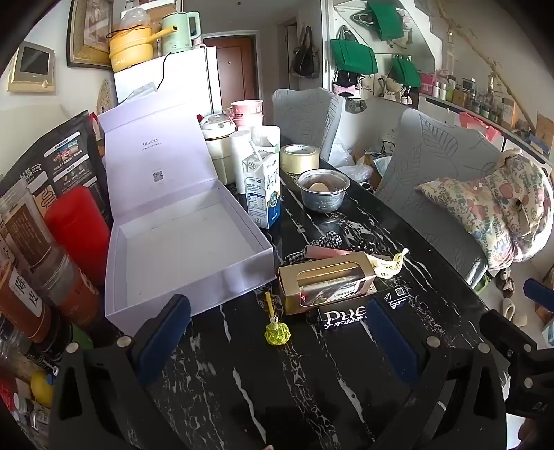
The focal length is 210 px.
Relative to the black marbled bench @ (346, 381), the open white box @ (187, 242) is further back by 16.4 cm.
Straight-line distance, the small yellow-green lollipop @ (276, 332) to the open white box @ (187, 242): 22.2 cm.
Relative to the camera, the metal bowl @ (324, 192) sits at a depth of 34.2 cm.
